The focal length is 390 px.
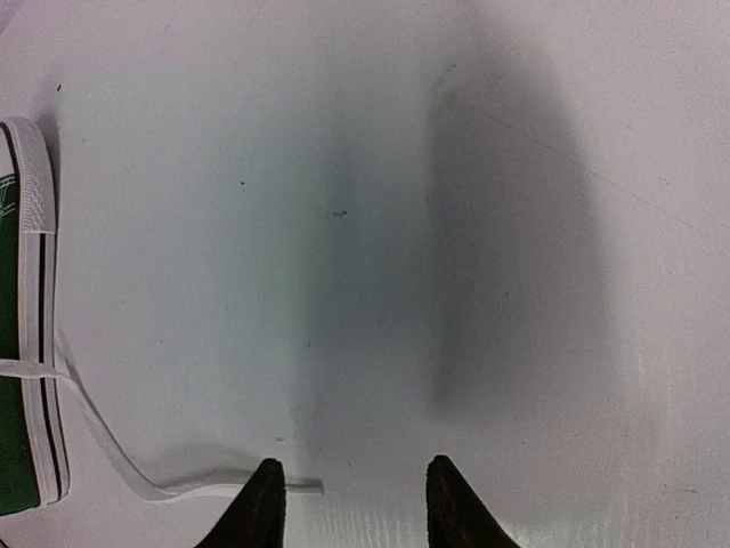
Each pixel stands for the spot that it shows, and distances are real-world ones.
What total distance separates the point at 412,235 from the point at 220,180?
76 mm

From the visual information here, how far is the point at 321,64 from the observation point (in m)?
0.125

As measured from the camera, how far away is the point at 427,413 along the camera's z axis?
0.352ft

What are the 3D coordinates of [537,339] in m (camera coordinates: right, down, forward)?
(0.048, 0.018, 0.097)

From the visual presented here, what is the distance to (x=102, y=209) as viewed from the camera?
0.168 m

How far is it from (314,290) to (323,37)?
3.58 inches

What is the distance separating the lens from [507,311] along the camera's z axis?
0.331 feet

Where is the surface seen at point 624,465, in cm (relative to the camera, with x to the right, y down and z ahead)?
(7.6, 5.4, 8.5)

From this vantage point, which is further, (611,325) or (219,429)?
(219,429)

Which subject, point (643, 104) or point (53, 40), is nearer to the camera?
point (643, 104)

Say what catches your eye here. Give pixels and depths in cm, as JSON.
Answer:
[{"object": "green shoe", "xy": [17, 343], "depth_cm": 16.1}]

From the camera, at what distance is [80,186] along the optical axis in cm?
17.9

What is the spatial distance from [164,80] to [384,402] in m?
0.169

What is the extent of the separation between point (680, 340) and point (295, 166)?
0.129 meters

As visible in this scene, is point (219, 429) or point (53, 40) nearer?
point (219, 429)

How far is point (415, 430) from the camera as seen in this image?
0.356ft

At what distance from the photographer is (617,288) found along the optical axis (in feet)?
0.294

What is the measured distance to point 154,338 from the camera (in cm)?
14.9
